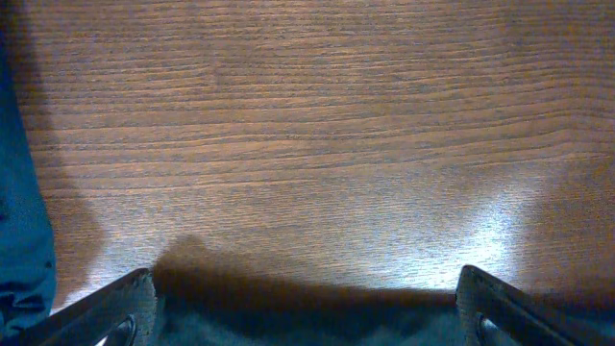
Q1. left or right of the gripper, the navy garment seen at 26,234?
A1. left

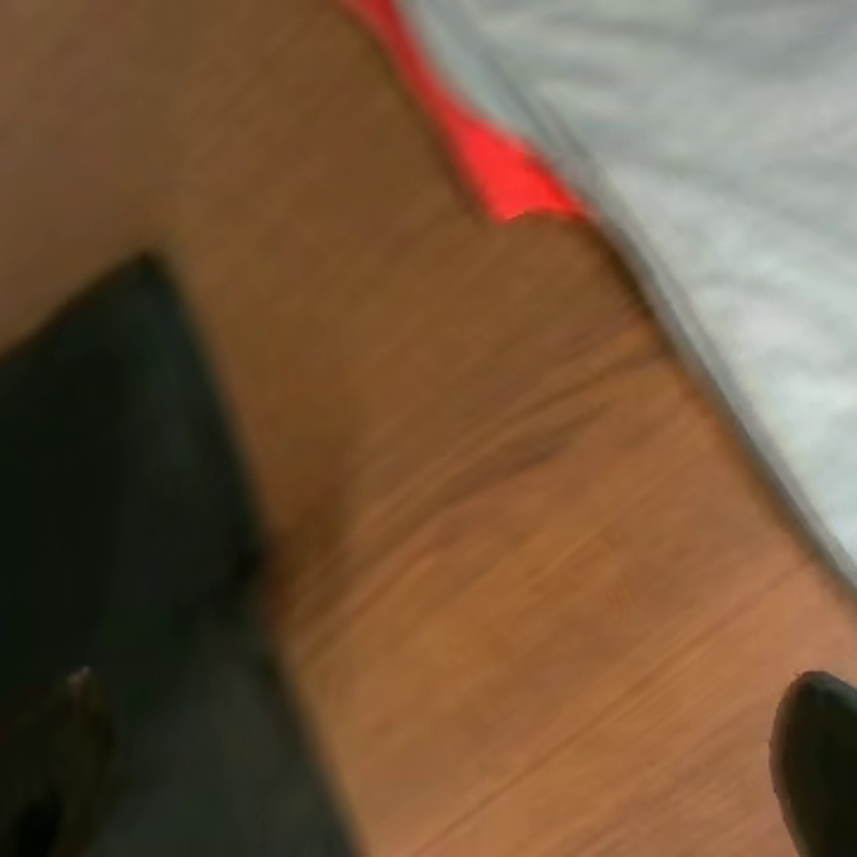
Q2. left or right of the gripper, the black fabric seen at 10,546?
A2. left

